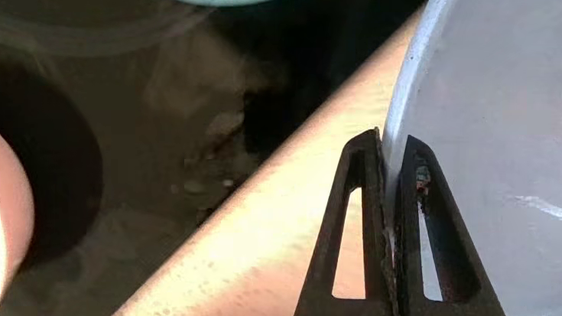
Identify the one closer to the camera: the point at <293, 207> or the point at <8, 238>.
point at <8, 238>

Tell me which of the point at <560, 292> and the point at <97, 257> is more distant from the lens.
point at <97, 257>

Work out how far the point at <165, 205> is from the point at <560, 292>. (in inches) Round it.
7

